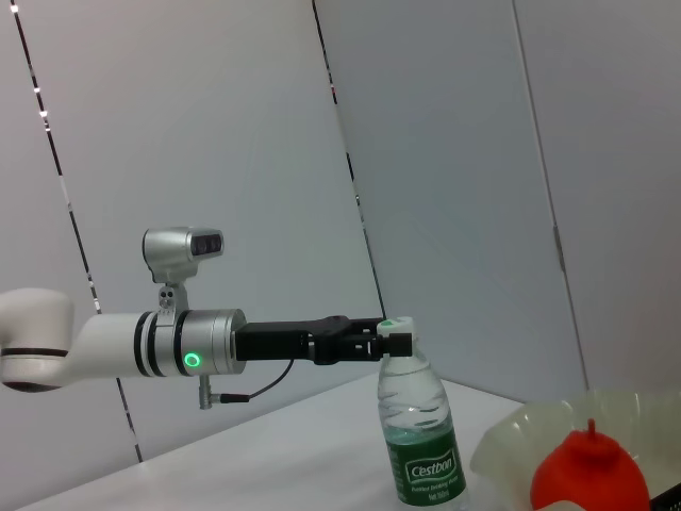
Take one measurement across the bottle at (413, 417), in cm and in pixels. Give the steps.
Actual size ≈ 5.7 cm
Endpoints: (382, 424), (449, 410)
Apparent size = √((449 - 382)² + (424 - 410)²) = 68 px
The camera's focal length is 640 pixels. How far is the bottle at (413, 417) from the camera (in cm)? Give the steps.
Distance from the camera = focal length · actual size / apparent size = 640 · 5.7 / 68 = 53.6 cm
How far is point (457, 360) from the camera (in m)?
0.878
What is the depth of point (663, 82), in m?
0.513
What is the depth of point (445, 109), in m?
0.758
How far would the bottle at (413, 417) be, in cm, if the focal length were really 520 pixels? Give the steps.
Distance from the camera = focal length · actual size / apparent size = 520 · 5.7 / 68 = 43.6 cm
